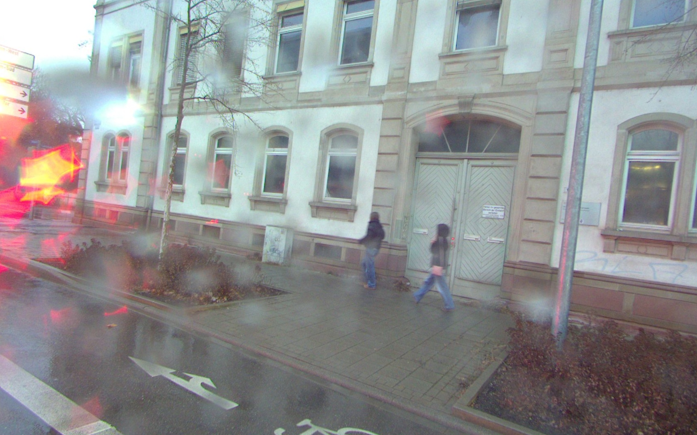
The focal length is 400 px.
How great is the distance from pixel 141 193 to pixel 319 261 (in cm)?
853

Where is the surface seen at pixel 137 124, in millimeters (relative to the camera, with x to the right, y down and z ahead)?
(-8240, -3504, 15954)

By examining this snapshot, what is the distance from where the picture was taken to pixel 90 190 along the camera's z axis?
1765 centimetres

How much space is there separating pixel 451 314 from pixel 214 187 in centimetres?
970

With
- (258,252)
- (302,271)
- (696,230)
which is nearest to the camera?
(696,230)

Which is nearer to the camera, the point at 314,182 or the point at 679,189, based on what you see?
the point at 679,189

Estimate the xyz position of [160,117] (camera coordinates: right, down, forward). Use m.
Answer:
(-7.06, -3.61, 15.30)

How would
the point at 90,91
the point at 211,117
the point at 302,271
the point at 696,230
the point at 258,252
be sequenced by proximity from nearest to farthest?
the point at 696,230
the point at 302,271
the point at 258,252
the point at 211,117
the point at 90,91

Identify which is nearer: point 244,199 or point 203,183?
point 244,199

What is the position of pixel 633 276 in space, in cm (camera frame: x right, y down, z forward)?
(523, 105, 733)

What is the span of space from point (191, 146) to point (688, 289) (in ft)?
46.4

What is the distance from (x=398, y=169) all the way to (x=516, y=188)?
2.74 metres

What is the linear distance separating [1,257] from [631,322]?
40.6ft

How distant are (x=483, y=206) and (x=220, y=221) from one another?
836 centimetres

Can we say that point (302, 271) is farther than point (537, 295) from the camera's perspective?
Yes

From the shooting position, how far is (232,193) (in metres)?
13.1

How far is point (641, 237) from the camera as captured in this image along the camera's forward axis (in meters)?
7.19

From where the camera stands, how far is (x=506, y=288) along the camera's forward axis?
8392 mm

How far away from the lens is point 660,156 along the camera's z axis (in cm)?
739

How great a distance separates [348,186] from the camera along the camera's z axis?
10.9m

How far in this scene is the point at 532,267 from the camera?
26.7 ft

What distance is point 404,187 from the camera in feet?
32.5

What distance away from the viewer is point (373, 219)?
29.9 ft
